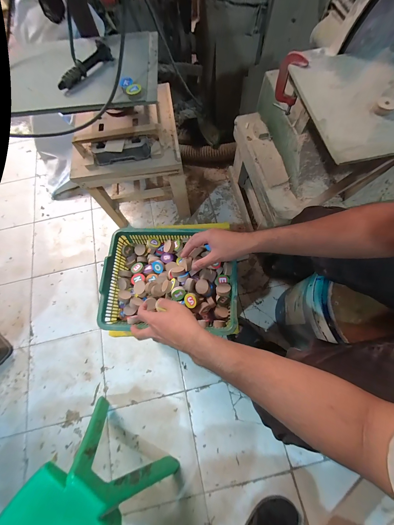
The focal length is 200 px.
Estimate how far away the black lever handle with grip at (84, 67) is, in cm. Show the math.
Endpoints: (57, 85), (110, 49)
Actual span ≈ 13.6 cm
Span in the image = √((110 − 57)² + (85 − 49)²) = 64 px
Distance from the camera = focal length × actual span / span in the image = 200 × 13.6 / 64 = 42.5 cm
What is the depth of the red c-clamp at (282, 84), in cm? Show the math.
Endpoints: (305, 57), (285, 113)
Actual span ≈ 12.1 cm
Span in the image = √((305 − 285)² + (113 − 57)²) = 59 px
Distance from the camera = focal length × actual span / span in the image = 200 × 12.1 / 59 = 41.0 cm
